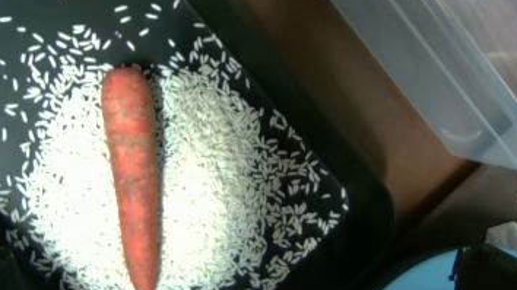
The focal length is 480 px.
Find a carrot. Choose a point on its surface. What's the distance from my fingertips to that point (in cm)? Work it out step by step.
Where the fingertips would meet: at (230, 271), depth ≈ 9.5 cm
Carrot: at (126, 95), depth ≈ 25.3 cm
Ahead = object depth − fingertip depth = 25.3 − 9.5 = 15.8 cm
Right of the fingertips ≈ -5.7 cm
Down from the fingertips ≈ -3.8 cm
Total distance = √(ahead² + right² + down²) = √(15.8² + (-5.7)² + (-3.8)²) = 17.2 cm
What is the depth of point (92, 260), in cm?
27.1
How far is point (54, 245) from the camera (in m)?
0.267
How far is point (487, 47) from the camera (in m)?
0.335
